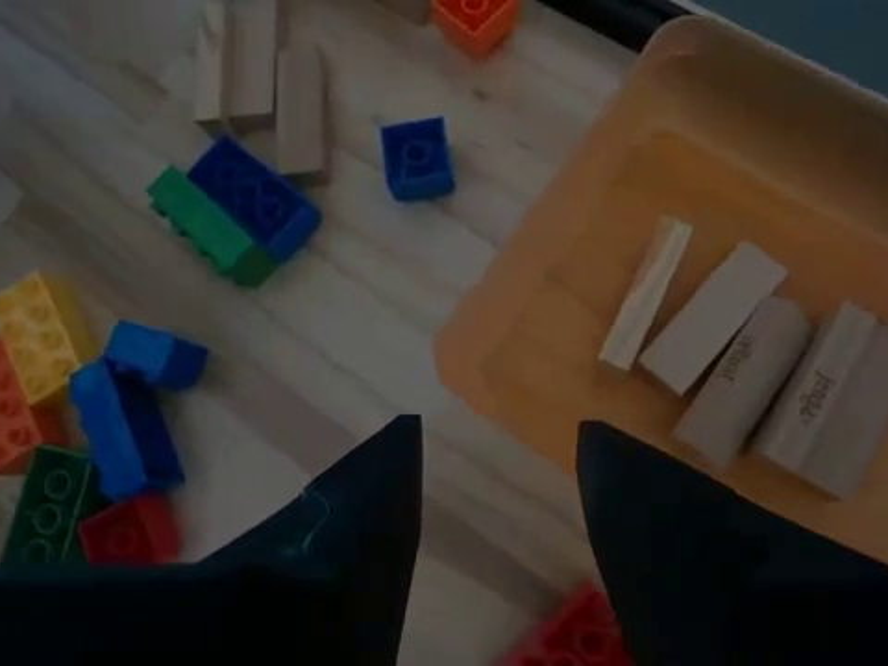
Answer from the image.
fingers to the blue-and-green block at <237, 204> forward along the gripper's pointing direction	20.3 centimetres
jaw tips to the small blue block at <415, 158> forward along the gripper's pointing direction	21.4 centimetres
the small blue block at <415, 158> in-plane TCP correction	Left: 2.8 centimetres, up: 3.3 centimetres
